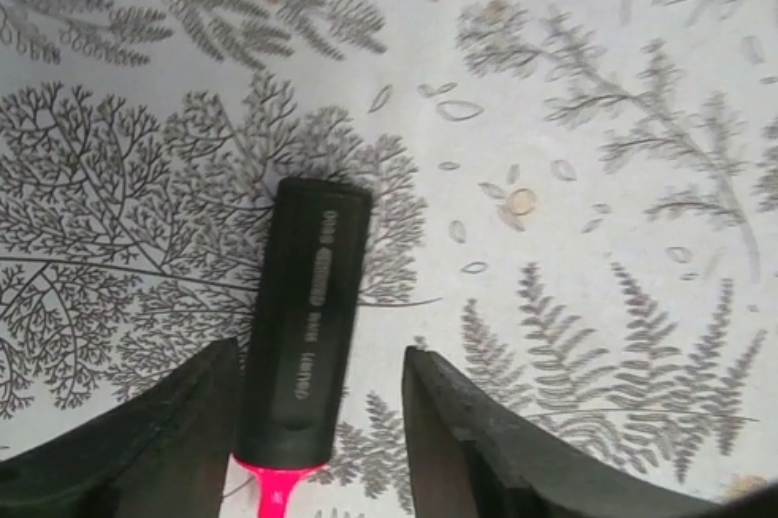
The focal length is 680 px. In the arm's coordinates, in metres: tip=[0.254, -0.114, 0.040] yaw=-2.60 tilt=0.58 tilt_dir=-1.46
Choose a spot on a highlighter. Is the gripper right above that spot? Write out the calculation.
Highlighter: pixel (324, 209)
Where the gripper would land: (297, 334)
Gap right in the picture ≈ 0.007 m
Gap up in the picture ≈ 0.029 m
Picture right, in the arm's axes = (cos(yaw), sin(yaw)) = (cos(-2.60), sin(-2.60)) = (-0.857, -0.516)
Picture up, in the arm's axes = (-sin(yaw), cos(yaw)) = (0.516, -0.857)
Move = gap right × picture right + gap up × picture up = 0.007 × (-0.857, -0.516) + 0.029 × (0.516, -0.857) = (0.009, -0.028) m
New position = tip + move = (0.254, -0.114) + (0.009, -0.028) = (0.263, -0.142) m
Distance to move = √(0.009² + (-0.028)²) = 0.029 m
Lined up (within 0.02 m)? 0.029 ≥ 0.02, so no
